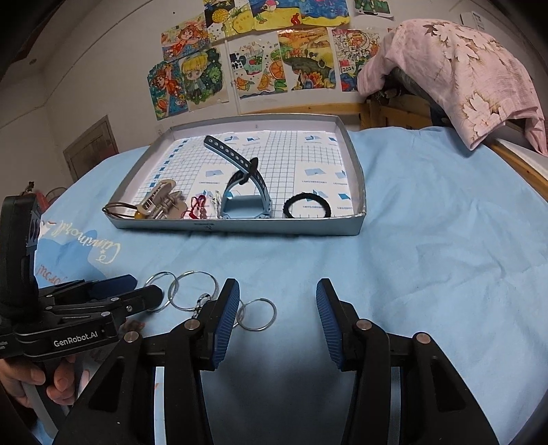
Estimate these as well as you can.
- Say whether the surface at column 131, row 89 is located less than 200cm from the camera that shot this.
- yep
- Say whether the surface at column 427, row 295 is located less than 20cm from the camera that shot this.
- yep
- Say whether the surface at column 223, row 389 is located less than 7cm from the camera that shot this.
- nope
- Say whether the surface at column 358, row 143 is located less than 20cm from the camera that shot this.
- nope
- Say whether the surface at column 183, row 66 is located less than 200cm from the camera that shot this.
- yep
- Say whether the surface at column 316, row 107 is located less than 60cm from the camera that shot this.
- nope
